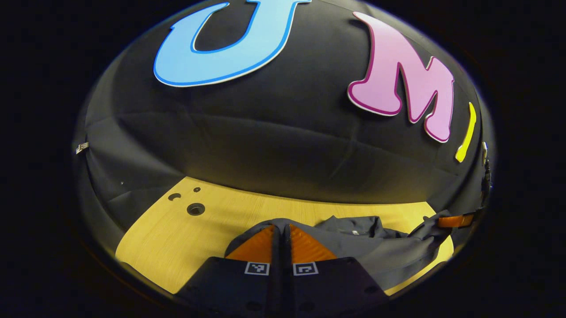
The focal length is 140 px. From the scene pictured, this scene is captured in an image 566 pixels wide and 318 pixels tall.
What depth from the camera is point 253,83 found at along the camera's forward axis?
192 millimetres

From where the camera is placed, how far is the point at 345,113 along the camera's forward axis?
0.212 metres

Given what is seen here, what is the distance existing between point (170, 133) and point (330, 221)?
1.597ft

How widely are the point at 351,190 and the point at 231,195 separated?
35.3 cm

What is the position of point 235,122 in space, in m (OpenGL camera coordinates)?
(-0.088, 0.086, -0.244)

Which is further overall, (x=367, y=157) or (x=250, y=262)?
(x=367, y=157)

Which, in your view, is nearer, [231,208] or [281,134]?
[281,134]

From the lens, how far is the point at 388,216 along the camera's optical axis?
0.354 meters

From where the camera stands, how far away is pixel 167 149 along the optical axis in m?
0.319

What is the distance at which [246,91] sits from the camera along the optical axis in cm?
20.2

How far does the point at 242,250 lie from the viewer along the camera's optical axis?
8.4 centimetres

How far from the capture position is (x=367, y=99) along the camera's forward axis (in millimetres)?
184

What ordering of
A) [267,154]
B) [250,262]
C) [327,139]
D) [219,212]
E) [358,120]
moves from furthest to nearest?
[219,212] > [267,154] > [327,139] > [358,120] > [250,262]

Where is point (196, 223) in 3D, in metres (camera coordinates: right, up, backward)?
(-0.217, -0.174, -0.280)

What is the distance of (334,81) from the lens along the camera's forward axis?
0.582ft

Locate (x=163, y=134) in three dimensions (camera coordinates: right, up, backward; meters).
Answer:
(-0.322, 0.089, -0.275)

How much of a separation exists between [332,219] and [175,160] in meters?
0.497

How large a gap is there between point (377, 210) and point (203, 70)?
633mm

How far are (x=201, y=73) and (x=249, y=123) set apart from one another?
0.483 feet

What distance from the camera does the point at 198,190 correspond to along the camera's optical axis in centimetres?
39.7

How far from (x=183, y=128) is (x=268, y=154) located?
215 mm

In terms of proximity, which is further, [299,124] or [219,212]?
[219,212]

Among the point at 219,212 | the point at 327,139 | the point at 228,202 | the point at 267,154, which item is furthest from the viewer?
the point at 228,202
